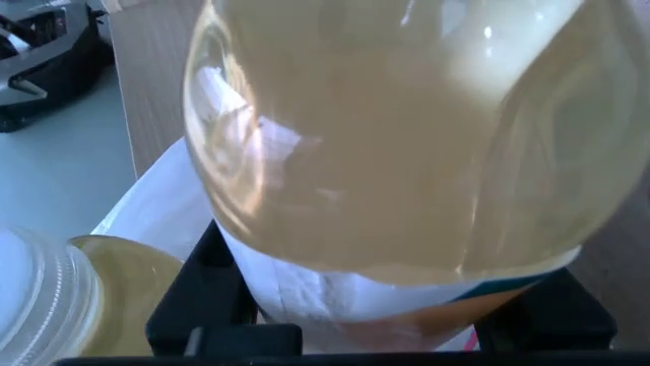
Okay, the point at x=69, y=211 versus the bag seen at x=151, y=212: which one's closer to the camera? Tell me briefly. The bag seen at x=151, y=212 is nearer the lens.
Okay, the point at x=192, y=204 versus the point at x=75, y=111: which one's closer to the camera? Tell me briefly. The point at x=192, y=204 is nearer the lens.
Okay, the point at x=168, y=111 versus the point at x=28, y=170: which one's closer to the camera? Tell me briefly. The point at x=168, y=111 is nearer the lens.
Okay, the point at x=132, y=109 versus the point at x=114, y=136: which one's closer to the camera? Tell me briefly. The point at x=132, y=109 is nearer the lens.
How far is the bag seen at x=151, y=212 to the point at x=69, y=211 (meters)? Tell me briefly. Looks like 1.210 metres.
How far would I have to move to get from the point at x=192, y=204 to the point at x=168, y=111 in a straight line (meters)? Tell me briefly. About 0.172 metres apart.
